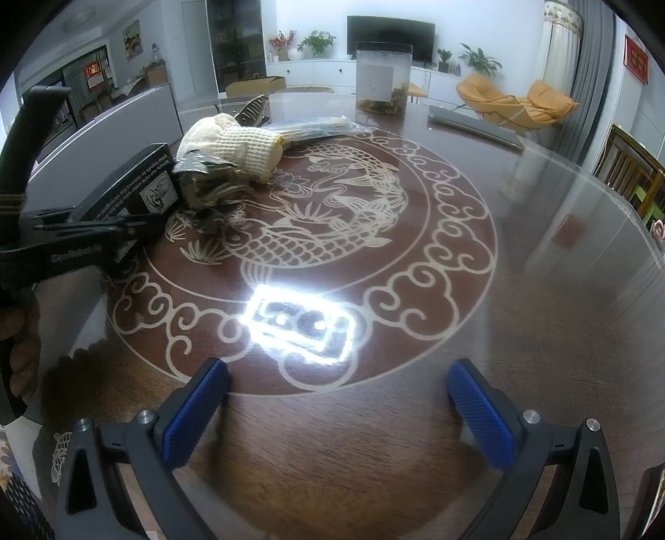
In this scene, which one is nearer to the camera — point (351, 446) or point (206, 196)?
point (351, 446)

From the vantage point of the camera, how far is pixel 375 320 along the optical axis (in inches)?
6.02

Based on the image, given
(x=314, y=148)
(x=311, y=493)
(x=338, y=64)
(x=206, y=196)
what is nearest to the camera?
(x=311, y=493)

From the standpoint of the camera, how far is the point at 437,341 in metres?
0.142

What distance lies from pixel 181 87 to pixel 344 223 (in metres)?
4.539

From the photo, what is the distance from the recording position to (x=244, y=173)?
0.230 metres

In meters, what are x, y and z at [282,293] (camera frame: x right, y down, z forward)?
(-0.032, 0.015, 0.166)

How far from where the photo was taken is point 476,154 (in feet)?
1.044

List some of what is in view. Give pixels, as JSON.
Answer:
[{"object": "glass-topped dining table", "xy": [543, 291]}]

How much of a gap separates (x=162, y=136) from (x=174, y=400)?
1.395 feet

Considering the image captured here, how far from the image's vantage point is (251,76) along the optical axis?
2.574 metres

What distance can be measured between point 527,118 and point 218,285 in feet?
7.457

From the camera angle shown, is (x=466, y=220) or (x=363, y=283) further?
(x=466, y=220)

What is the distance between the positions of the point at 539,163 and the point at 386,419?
0.498 m

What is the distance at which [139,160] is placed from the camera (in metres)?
0.167

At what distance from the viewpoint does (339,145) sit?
30.6 centimetres

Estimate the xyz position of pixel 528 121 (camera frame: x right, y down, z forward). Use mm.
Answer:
(1506, -1186, 1351)

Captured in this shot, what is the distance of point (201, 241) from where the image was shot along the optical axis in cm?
20.0
